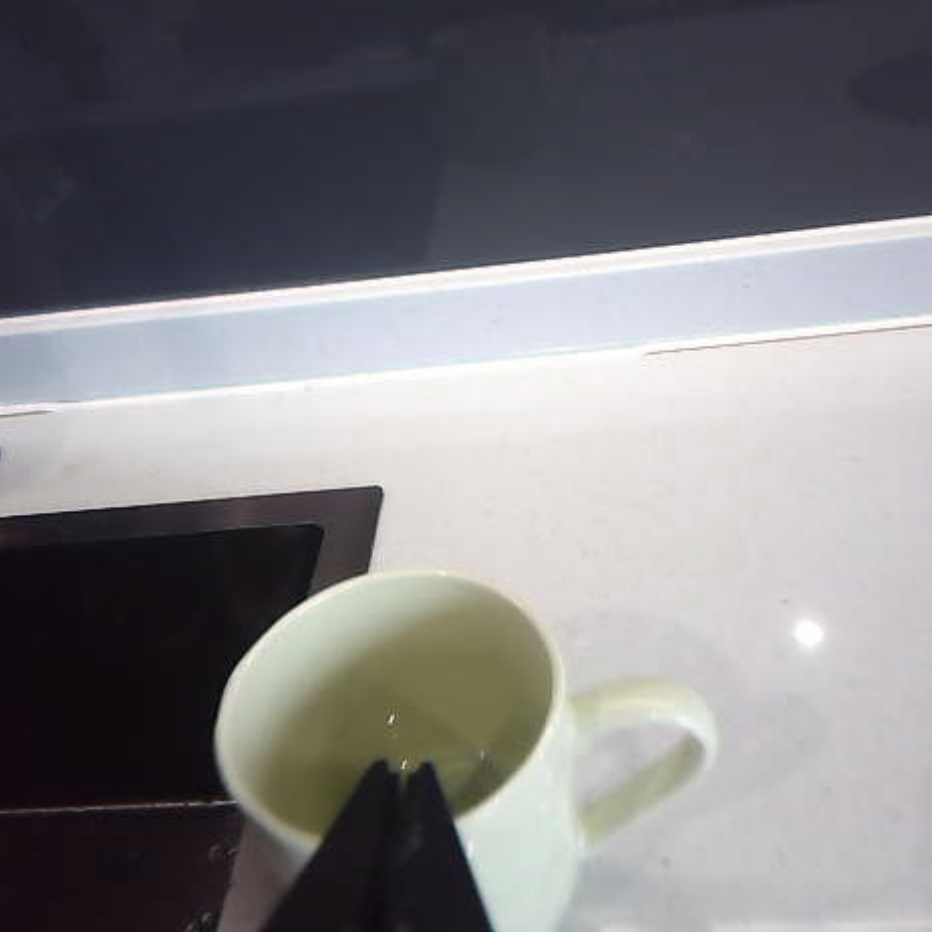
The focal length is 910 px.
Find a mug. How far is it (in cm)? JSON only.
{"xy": [407, 669], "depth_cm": 27.6}
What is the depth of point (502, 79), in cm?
45.3
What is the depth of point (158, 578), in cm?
42.5
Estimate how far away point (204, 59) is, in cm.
45.2
